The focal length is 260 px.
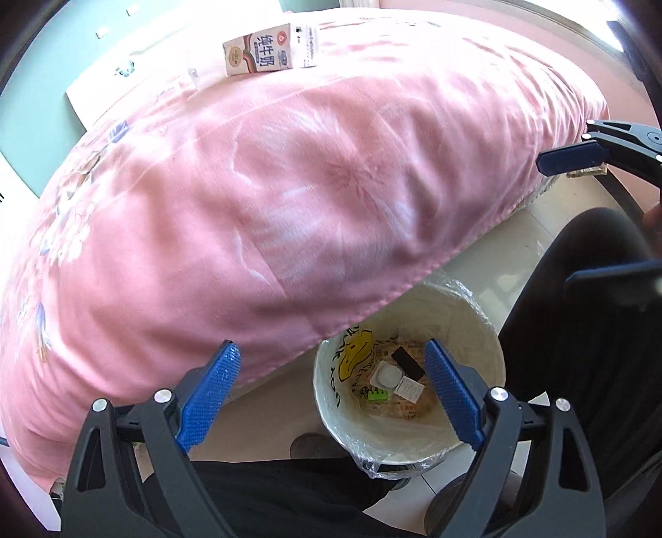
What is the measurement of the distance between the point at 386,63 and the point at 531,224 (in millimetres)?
828

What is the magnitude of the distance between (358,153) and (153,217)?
12.4 centimetres

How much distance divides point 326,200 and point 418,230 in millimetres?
77

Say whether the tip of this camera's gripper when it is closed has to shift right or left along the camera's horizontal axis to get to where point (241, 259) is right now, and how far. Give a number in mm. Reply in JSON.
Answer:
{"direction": "left", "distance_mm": 49}

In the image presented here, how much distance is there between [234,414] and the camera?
22.74 inches

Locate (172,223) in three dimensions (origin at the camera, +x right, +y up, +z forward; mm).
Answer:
(-88, 28, 116)

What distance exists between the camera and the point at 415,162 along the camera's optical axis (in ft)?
0.470

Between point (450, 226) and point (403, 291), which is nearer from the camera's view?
point (450, 226)

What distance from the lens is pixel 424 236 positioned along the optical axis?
7.18 inches

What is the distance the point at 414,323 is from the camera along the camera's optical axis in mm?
427

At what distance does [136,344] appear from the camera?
0.115m

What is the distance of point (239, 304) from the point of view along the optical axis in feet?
0.435

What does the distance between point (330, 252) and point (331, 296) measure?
0.036 metres

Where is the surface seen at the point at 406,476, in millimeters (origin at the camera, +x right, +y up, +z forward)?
(84, -233, 216)

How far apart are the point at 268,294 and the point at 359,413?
13.91 inches

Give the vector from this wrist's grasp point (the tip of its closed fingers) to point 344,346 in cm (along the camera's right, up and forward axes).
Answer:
(1.7, -7.7, 26.1)

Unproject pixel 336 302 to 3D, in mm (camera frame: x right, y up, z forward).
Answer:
(2, -19, 176)

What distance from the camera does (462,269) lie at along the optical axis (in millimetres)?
647

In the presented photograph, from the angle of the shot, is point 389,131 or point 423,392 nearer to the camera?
point 389,131

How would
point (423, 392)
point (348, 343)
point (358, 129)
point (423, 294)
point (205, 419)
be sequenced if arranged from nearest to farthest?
point (205, 419), point (358, 129), point (423, 294), point (348, 343), point (423, 392)

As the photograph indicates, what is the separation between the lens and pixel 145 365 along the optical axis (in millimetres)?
120

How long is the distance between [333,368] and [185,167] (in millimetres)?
345

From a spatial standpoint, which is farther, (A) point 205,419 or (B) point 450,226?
(B) point 450,226

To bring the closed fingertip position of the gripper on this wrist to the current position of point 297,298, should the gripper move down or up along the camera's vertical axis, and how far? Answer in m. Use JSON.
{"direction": "up", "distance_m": 0.021}

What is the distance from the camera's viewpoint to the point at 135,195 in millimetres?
119

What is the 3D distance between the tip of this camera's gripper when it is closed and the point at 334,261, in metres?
0.046

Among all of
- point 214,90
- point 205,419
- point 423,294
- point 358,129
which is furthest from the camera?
point 423,294
